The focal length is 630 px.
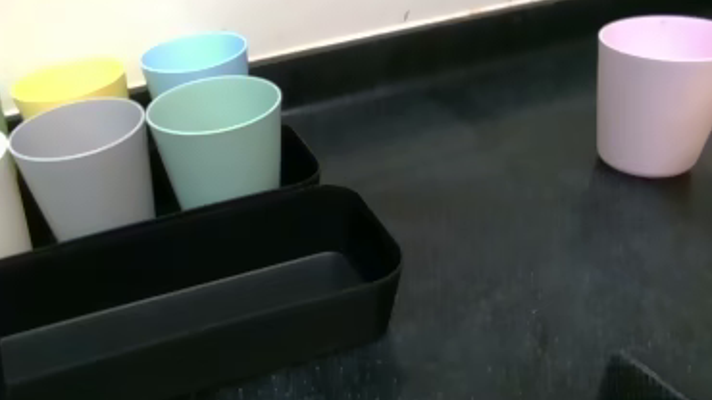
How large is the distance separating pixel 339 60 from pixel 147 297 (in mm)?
264

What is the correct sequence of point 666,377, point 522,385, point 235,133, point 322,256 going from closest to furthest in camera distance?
point 666,377, point 522,385, point 235,133, point 322,256

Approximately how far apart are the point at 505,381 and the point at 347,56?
30.6cm

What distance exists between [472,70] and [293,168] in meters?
0.248

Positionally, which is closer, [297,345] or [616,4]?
[297,345]

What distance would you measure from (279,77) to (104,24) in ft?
0.465

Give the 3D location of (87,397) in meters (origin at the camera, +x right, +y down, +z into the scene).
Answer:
(-0.116, 0.086, 0.258)

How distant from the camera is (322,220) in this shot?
1.161 ft

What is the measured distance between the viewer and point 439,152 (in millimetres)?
461

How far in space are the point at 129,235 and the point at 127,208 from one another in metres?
0.021

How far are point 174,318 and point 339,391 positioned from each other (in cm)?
10.0

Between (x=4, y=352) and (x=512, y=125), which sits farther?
(x=512, y=125)

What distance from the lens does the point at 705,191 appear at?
1.341 ft

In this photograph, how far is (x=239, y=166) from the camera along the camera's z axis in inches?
13.32

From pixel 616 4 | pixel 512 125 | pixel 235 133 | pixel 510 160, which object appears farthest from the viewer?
pixel 616 4

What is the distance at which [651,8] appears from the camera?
615 mm

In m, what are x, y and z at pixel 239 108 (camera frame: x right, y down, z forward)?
(-0.071, -0.055, 0.370)

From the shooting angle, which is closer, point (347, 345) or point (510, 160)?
point (347, 345)

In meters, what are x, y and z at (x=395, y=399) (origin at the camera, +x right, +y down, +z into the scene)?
(0.016, 0.088, 0.284)

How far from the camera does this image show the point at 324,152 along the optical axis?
1.534 ft

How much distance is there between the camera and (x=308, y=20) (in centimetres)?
50.1

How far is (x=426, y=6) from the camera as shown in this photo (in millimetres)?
538

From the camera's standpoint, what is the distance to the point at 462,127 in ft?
1.602
